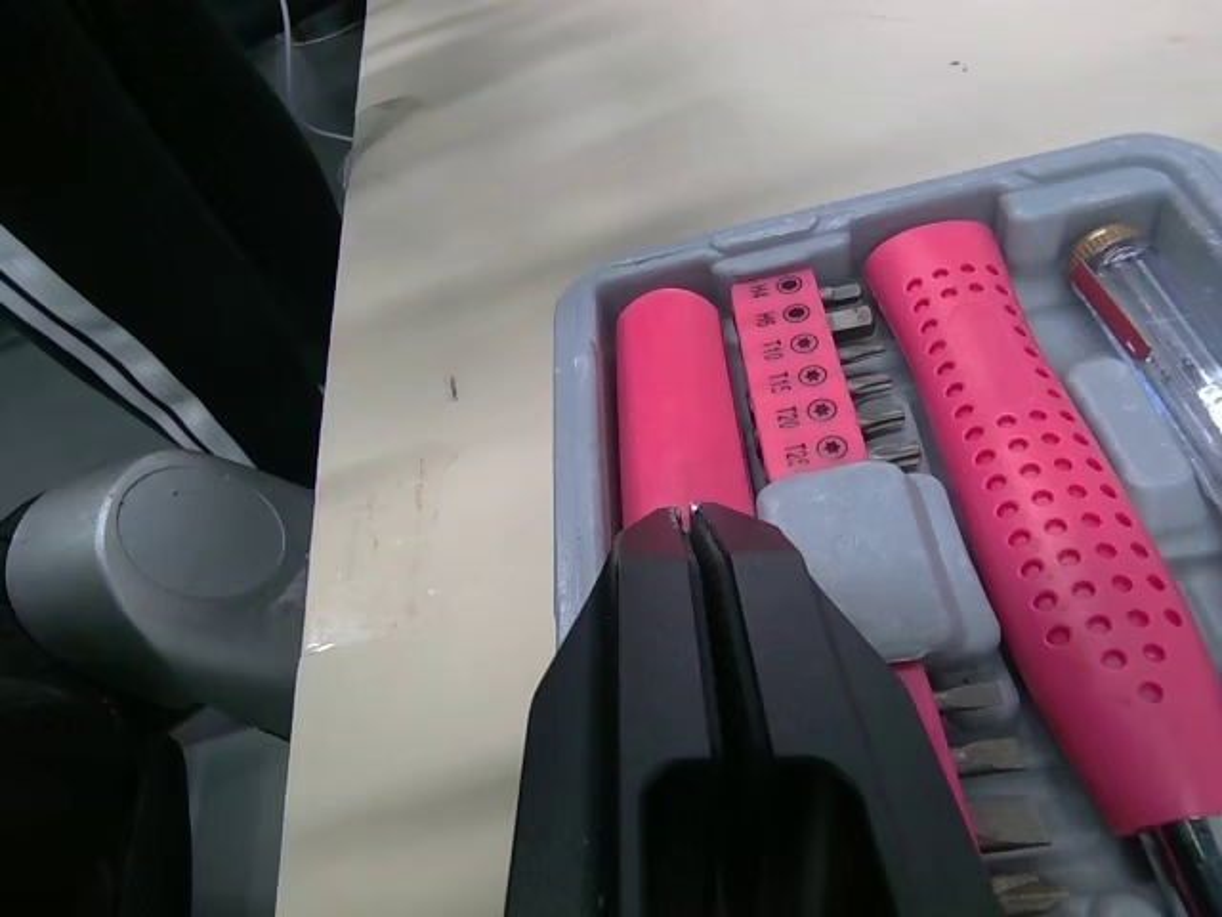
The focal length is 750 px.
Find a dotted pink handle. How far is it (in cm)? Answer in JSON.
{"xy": [1012, 480], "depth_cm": 10.5}
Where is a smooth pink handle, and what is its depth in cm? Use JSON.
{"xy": [678, 409], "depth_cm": 12.9}
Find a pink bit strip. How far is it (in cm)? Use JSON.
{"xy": [812, 373], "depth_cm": 13.0}
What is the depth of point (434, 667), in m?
0.133
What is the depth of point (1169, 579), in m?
0.096
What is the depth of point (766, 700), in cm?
6.1
